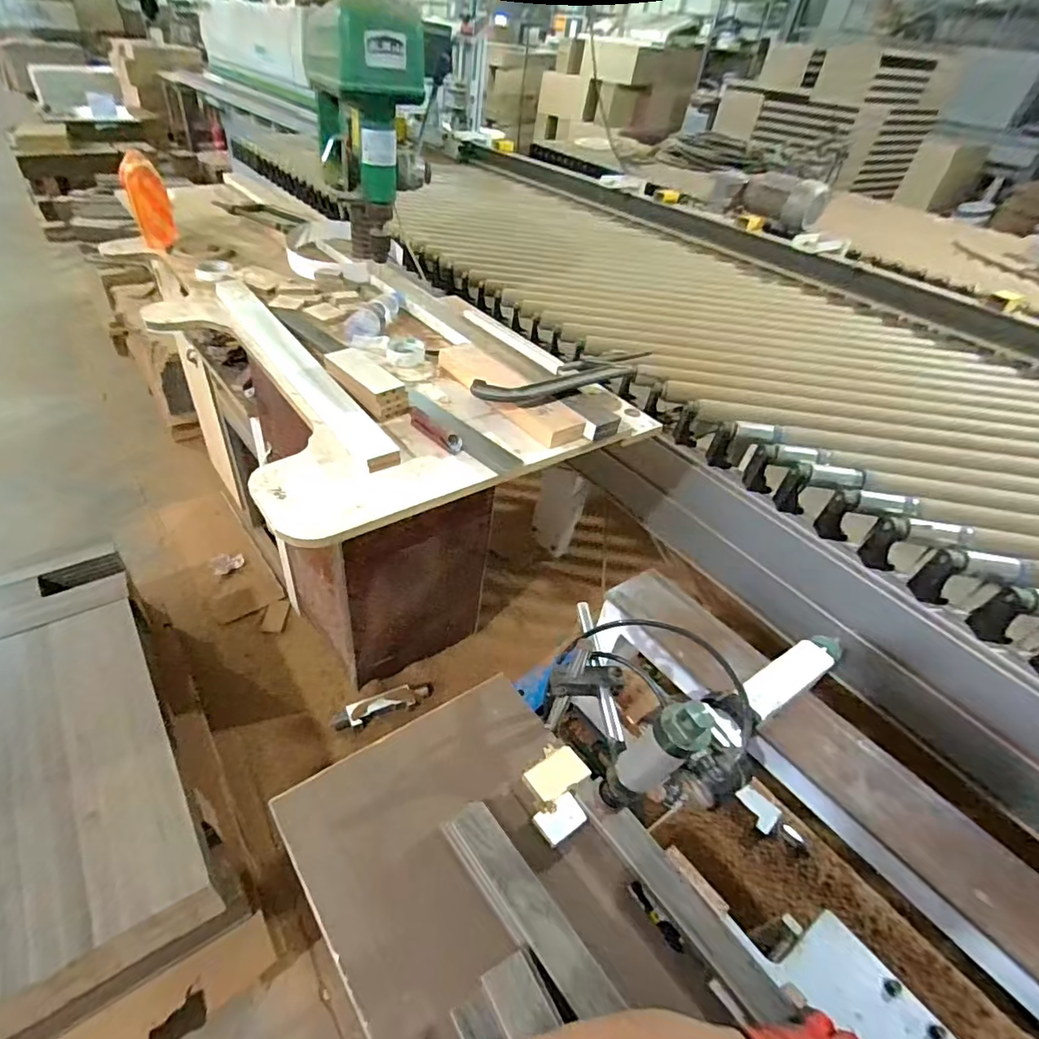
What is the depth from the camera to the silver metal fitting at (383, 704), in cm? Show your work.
Opposite edges: (332, 724), (433, 687)
Actual size across the view: about 32.7 cm
Apparent size = sqrt((433 - 332)^2 + (724 - 687)^2) = 108 px
Focal length: about 540 px
Depth = focal length * actual size / apparent size = 540 * 32.7 / 108 = 163.5 cm
